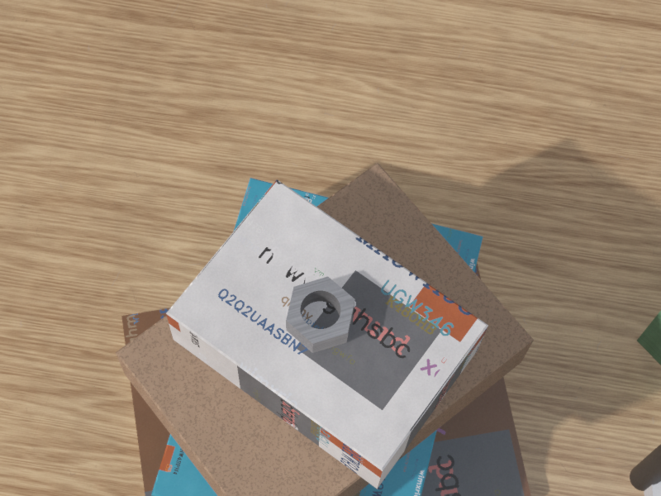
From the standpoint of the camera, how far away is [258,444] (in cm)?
58.3

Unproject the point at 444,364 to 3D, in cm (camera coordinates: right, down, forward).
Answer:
(4.7, 4.8, 55.8)

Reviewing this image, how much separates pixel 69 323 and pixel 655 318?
11.86 inches

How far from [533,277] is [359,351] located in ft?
0.637

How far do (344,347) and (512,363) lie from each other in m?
0.098

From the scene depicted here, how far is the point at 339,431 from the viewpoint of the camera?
547 millimetres

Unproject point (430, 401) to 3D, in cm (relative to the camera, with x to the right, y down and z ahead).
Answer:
(4.1, 6.3, 55.3)

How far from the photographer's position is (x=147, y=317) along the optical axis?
27.57 inches

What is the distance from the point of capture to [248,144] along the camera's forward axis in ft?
2.458

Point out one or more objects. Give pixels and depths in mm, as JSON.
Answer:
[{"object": "nut", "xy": [325, 294], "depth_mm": 558}]

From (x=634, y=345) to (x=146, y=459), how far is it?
261 mm

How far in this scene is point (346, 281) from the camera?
1.871 feet

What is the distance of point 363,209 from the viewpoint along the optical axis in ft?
2.047

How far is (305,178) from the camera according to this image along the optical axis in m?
0.743

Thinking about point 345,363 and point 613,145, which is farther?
point 613,145

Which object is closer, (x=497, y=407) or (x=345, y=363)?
(x=345, y=363)

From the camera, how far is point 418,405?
1.811 ft
